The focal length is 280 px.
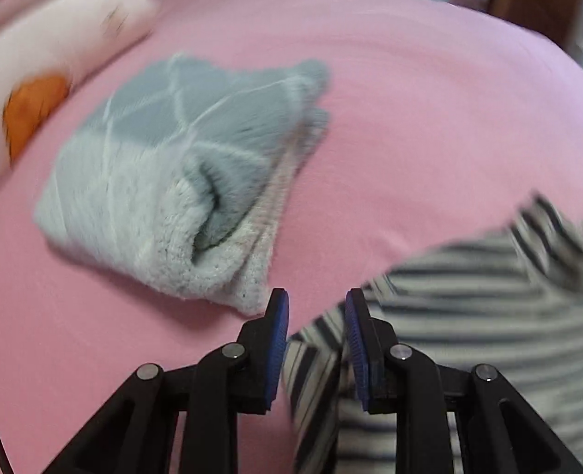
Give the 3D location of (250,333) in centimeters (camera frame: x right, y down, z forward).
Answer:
(-1.4, 3.3, 9.3)

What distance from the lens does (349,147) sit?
0.800 ft

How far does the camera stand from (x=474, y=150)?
0.777ft

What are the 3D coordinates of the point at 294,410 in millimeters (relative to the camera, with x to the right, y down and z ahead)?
(0, 98, 140)

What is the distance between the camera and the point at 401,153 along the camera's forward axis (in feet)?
0.778

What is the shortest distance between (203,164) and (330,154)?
13.5 centimetres

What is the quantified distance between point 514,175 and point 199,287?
0.296 m

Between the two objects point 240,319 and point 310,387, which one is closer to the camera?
point 310,387

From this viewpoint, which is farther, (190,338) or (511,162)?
(511,162)

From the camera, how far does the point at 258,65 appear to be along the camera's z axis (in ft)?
1.118

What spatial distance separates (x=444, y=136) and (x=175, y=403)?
30.3cm

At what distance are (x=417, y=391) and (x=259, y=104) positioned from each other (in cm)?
16.1

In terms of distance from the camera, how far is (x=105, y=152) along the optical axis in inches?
6.32

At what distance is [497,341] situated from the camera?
0.140 meters

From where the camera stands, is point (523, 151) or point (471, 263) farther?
point (523, 151)

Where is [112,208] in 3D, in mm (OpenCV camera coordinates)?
(-104, -15, 141)

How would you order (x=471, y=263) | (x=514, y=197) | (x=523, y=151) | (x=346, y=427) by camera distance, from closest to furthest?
(x=346, y=427) < (x=471, y=263) < (x=514, y=197) < (x=523, y=151)

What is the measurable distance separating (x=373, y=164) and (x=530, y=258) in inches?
6.01

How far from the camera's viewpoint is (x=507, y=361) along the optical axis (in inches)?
5.19

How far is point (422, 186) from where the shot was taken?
0.712 feet

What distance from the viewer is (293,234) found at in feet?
0.666

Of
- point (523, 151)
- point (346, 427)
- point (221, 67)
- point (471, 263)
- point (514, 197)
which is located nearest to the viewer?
point (346, 427)

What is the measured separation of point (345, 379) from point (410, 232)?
11.5cm
